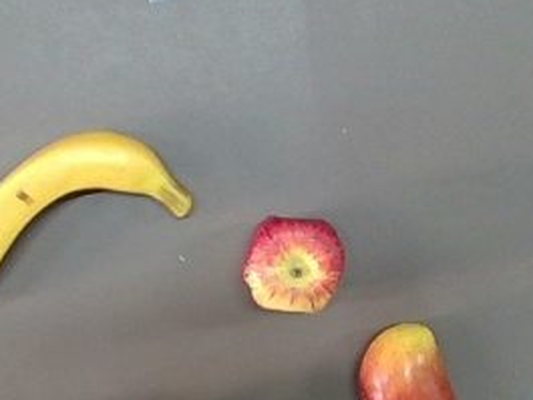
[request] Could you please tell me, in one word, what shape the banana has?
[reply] Curved
[request] How wide is the apple at [292, 264], so I know how far to open the claw? Measure in inches. Just the number.
[reply] 2.5
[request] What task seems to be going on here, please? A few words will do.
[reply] Picking up or sorting fruit
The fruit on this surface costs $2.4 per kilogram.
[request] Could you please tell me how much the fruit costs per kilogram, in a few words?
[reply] $2.4 per kilogram
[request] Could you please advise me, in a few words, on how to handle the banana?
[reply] Grip it gently to avoid bruising
